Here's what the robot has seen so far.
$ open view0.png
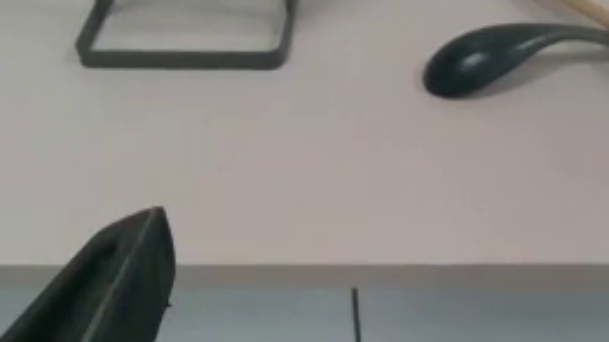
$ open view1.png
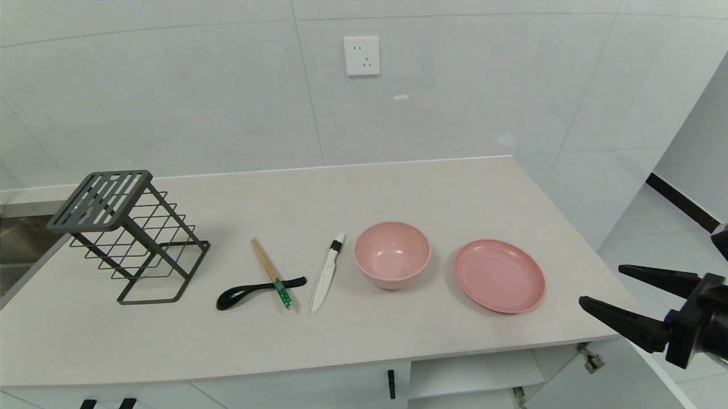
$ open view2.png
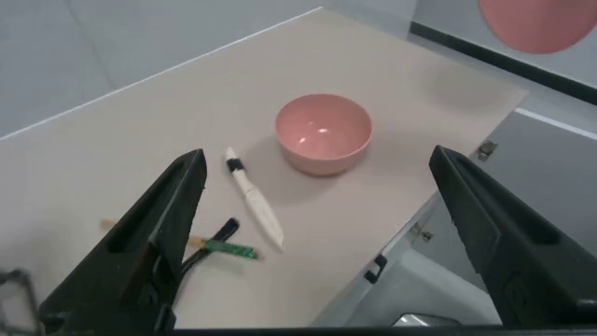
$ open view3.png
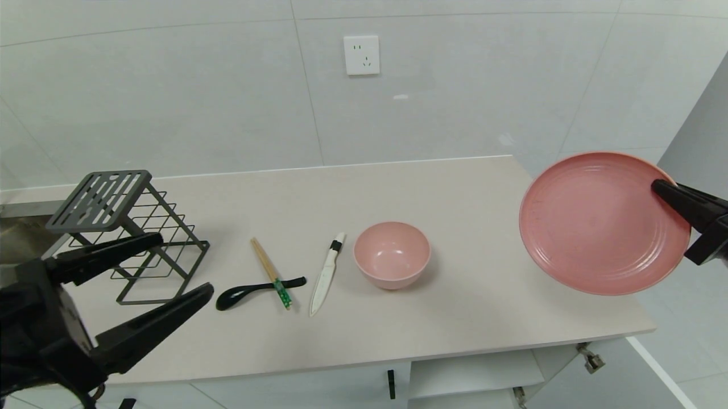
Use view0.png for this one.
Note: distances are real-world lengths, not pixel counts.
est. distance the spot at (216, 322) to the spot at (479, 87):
7.0 in
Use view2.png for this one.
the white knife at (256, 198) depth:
17.2 in
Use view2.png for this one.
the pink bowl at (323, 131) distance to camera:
20.6 in
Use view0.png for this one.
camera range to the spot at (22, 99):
16.3 in
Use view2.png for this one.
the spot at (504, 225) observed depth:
3.3 in
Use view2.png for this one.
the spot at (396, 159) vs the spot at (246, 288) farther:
The spot at (396, 159)
